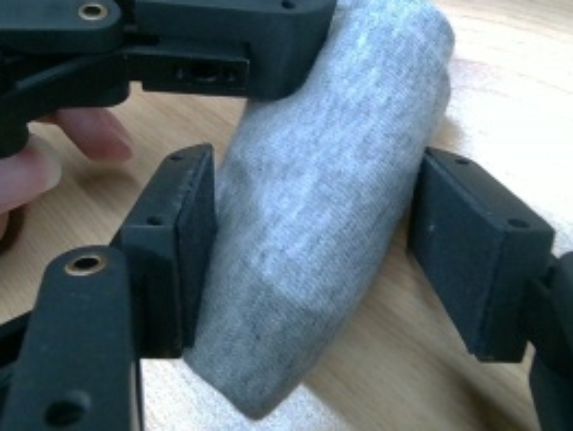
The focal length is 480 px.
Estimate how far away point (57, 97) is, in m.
0.087
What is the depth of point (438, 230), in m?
0.082
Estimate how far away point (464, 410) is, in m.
0.091
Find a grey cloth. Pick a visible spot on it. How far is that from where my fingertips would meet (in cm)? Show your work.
Where the fingertips would meet: at (312, 195), depth ≈ 11.2 cm
Grey cloth: at (322, 160), depth ≈ 8.0 cm
Ahead = object depth − fingertip depth = 8.0 − 11.2 = -3.2 cm
Right of the fingertips ≈ -0.1 cm
Down from the fingertips ≈ -0.8 cm
Total distance = √(ahead² + right² + down²) = √((-3.2)² + (-0.1)² + (-0.8)²) = 3.3 cm
